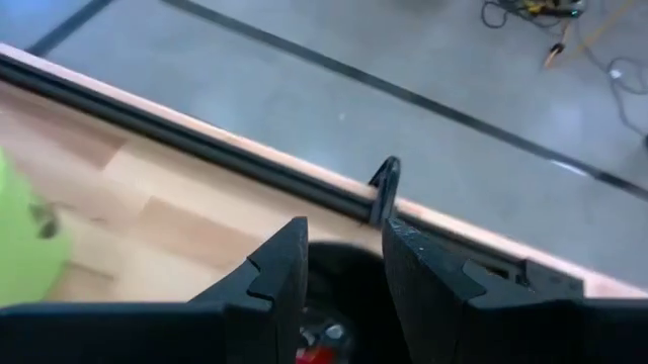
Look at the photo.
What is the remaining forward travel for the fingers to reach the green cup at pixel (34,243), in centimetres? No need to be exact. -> Looks like 9 centimetres.
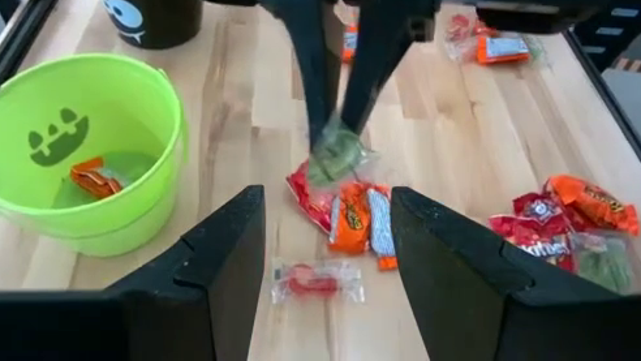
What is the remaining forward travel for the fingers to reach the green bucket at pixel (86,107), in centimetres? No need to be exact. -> Looks like 27 centimetres.
